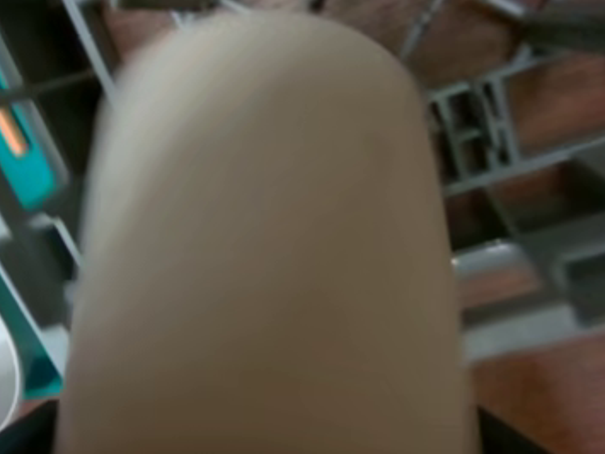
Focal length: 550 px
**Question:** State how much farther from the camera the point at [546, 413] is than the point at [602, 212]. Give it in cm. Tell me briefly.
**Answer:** About 10.2 centimetres.

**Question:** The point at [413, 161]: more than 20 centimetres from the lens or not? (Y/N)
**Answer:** N

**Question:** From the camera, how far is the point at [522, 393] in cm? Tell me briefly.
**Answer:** Around 26.2 centimetres.

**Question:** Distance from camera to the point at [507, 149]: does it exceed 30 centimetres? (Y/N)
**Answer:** N

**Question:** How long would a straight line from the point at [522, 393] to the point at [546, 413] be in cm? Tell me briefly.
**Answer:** It comes to 1.6 centimetres.

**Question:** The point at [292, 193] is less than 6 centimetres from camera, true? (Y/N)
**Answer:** N

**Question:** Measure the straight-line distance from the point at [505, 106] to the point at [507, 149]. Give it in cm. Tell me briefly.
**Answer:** I get 1.5 centimetres.

